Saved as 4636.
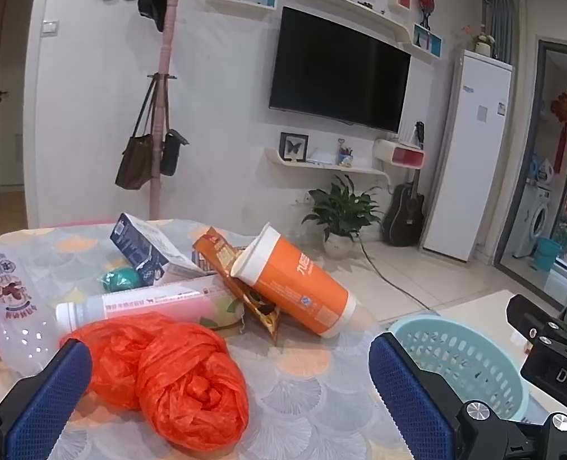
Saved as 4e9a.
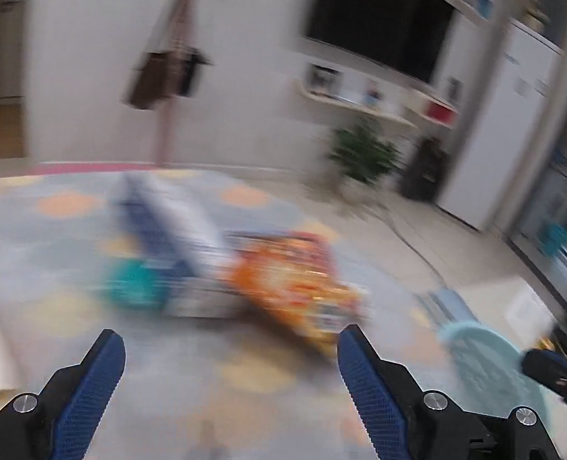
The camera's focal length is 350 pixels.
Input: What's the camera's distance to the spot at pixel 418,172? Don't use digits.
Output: Two hundred fifty-three centimetres
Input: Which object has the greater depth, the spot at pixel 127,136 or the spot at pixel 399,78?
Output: The spot at pixel 399,78
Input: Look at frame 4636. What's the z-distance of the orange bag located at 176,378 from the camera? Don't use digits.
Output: Twenty centimetres
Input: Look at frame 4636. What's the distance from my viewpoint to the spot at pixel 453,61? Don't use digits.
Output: Two hundred fifty-three centimetres
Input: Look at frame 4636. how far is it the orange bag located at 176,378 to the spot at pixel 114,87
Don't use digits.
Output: One hundred seventy-four centimetres
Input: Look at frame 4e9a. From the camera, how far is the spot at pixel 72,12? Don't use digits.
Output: One hundred twelve centimetres
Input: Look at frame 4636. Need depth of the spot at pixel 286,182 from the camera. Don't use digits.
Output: Two hundred twenty-one centimetres
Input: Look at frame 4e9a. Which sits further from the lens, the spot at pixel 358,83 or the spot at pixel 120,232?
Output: The spot at pixel 358,83
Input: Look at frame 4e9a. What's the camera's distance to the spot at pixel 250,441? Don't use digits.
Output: Nineteen centimetres
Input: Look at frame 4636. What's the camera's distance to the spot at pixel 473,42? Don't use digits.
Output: Two hundred thirty-three centimetres
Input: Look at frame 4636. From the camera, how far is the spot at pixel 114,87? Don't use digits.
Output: One hundred fifty-one centimetres
